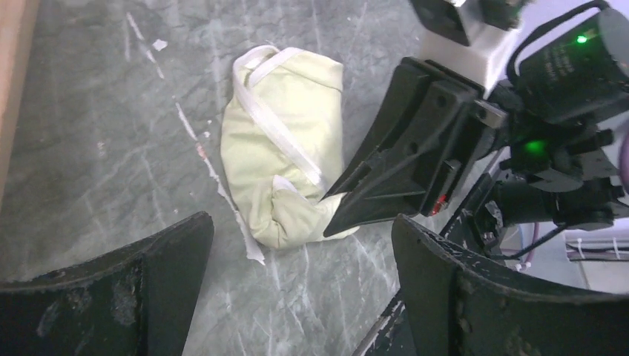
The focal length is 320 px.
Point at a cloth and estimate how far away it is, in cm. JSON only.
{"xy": [282, 130], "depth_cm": 22.1}
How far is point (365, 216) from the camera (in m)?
0.231
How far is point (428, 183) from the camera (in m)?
0.227
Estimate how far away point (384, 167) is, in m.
0.211
